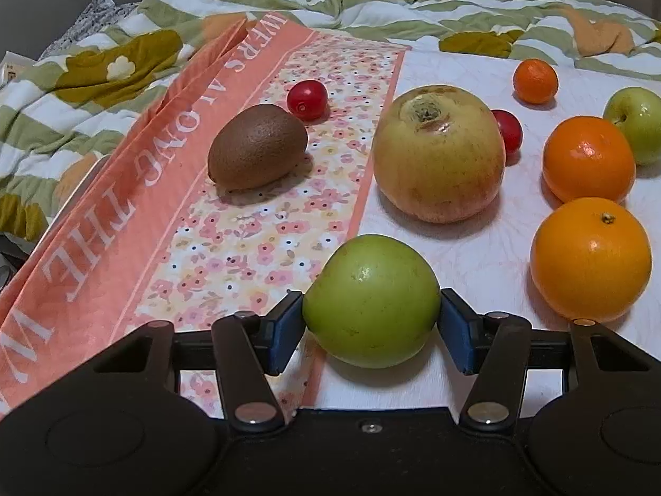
Q1. A person stands across from the camera looking straight at it. To that person, is the brown kiwi at [261, 143] on the right or left side of the green apple at [370, 307]?
A1. right

Q2. Suppose the image is a map with north at the bottom. Is the green apple at [370, 307] north of the brown kiwi at [261, 143]?
A2. yes

Q3. Which direction, right or left, should a viewer glance to move from the green apple at [370, 307] over to the brown kiwi at [261, 143] in this picture?
A3. left

